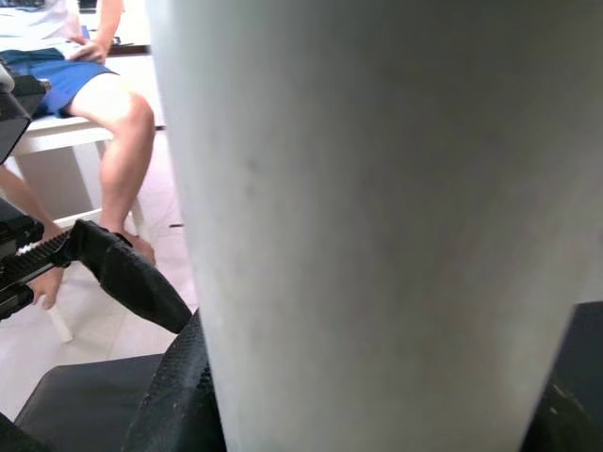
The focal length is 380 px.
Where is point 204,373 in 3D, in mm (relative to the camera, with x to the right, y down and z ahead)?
(-17, 27, 67)

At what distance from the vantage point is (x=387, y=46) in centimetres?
3.9

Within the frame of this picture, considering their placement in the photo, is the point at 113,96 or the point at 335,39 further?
the point at 113,96

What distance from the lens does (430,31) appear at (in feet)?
0.126

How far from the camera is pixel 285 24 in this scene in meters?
0.040

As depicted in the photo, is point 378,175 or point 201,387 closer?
point 378,175

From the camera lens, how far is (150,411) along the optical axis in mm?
62

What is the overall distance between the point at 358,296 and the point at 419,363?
0.014 meters

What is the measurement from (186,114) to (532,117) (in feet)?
0.135

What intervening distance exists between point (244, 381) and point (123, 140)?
98.5 cm

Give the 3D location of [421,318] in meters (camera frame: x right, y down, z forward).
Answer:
(0.016, 0.013, 0.051)

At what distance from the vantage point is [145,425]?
0.061 meters

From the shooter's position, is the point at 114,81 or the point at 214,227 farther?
the point at 114,81

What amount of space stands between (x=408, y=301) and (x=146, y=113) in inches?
39.84

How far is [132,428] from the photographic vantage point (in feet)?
0.200

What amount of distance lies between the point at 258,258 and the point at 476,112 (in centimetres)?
3.2

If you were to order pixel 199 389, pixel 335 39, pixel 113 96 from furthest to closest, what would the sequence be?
pixel 113 96
pixel 199 389
pixel 335 39

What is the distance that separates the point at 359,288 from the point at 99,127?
3.448 ft

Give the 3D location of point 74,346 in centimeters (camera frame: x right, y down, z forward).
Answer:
(-66.1, 36.2, 110.5)

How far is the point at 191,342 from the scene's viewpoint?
0.231 feet

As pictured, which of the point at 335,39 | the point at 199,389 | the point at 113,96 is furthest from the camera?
the point at 113,96

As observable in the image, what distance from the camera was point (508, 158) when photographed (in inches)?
1.69

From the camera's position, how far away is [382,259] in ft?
0.157
